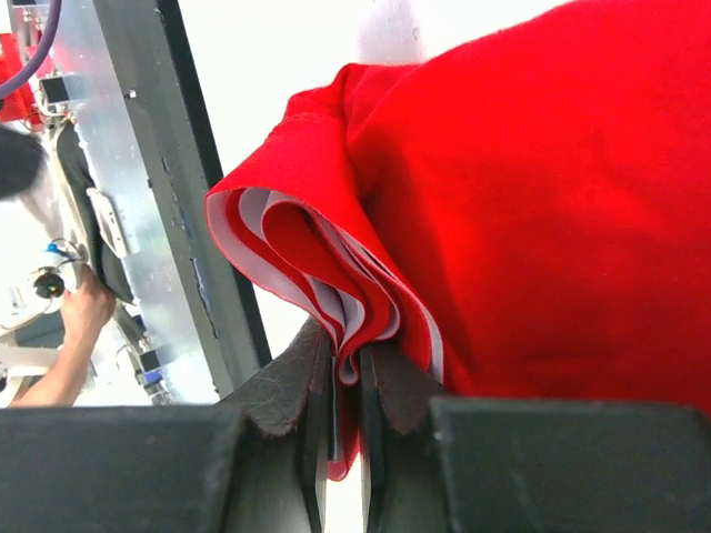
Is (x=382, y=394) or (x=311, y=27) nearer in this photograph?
(x=382, y=394)

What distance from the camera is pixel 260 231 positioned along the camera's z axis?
10.6 centimetres

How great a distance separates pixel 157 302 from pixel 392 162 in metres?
0.54

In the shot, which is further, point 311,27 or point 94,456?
point 311,27

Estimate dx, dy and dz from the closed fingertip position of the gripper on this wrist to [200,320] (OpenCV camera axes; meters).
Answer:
(-0.119, 0.024, 0.231)

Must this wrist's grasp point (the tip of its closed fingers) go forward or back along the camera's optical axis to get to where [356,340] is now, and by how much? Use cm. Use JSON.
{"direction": "back", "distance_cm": 4.1}

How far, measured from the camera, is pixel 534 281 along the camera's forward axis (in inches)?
3.29

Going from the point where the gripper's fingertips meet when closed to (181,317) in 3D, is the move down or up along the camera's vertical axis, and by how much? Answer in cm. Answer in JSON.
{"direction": "down", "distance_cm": 2.9}

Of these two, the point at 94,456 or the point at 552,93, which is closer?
the point at 94,456

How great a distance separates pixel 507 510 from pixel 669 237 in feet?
0.18

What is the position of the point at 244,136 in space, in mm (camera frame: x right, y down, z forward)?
(-45, -53, 197)

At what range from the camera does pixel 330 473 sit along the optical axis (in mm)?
110

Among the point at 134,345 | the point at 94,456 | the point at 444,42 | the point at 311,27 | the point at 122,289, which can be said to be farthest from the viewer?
the point at 122,289

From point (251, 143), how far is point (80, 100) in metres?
0.49

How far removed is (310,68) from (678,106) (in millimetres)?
103

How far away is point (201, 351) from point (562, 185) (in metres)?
0.39

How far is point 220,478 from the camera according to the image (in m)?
0.03

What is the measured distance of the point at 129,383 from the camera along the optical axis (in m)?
1.01

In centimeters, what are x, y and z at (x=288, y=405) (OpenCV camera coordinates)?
(-1.1, 2.2, 7.8)

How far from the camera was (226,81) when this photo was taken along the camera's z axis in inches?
7.66

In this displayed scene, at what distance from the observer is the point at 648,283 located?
0.07 meters

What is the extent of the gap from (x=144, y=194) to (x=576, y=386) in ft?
1.31

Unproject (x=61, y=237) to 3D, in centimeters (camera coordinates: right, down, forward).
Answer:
(-61.9, -6.2, 100.6)

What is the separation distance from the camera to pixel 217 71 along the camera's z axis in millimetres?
200

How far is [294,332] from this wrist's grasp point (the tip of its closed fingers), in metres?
0.08

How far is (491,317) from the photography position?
0.09 metres

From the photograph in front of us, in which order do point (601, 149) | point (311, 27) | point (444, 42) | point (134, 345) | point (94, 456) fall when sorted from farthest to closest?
point (134, 345)
point (311, 27)
point (444, 42)
point (601, 149)
point (94, 456)
